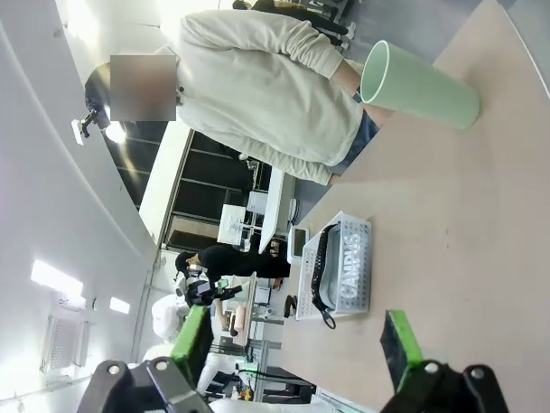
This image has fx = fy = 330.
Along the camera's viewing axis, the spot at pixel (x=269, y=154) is 40in out.
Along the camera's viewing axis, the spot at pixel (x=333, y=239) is 23in out.
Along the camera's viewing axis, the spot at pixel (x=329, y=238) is 23in out.
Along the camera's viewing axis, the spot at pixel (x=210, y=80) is 31in out.
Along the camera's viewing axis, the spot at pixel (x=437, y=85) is 13in out.
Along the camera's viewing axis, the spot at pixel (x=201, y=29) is 28in out.
